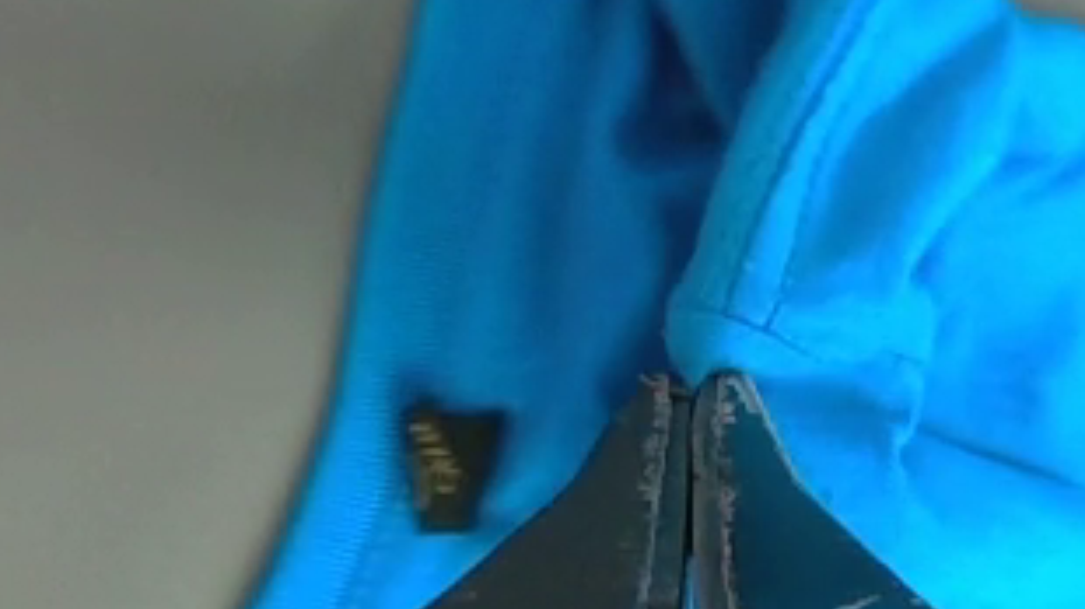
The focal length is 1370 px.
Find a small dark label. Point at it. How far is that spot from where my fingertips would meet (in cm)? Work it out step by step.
Where the fingertips would meet: pixel (691, 406), depth ~ 14.9 cm
Small dark label: pixel (446, 456), depth ~ 17.8 cm
Forward = object depth - fingertip depth = 17.8 - 14.9 = 2.9 cm
Right of the fingertips ~ -3.2 cm
Down from the fingertips ~ 1.0 cm
Distance = sqrt(forward**2 + right**2 + down**2) = sqrt(2.9**2 + (-3.2)**2 + 1.0**2) = 4.4 cm
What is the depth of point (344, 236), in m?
0.17
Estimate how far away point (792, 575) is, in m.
0.09
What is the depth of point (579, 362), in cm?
18.5
